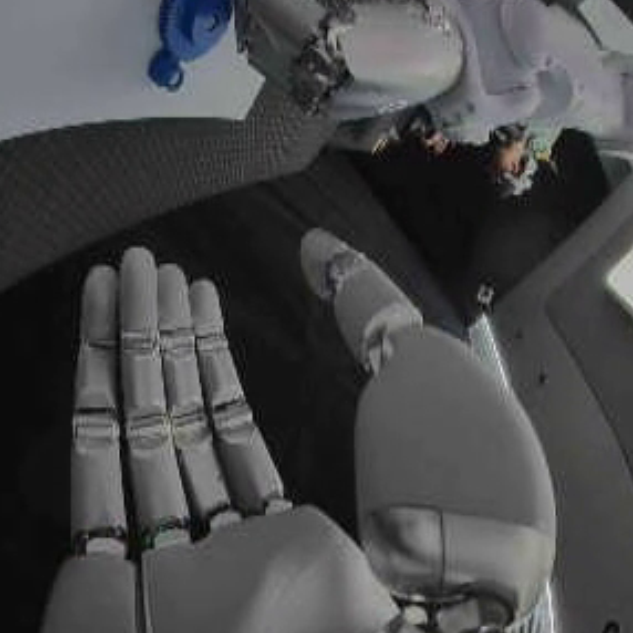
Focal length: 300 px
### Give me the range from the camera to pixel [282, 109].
about 39.7 centimeters

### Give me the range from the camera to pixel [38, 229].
about 16.0 centimeters

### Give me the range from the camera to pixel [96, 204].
about 20.7 centimeters

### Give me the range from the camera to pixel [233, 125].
about 32.0 centimeters

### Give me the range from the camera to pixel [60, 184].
about 15.9 centimeters

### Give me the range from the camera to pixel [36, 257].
about 17.2 centimeters

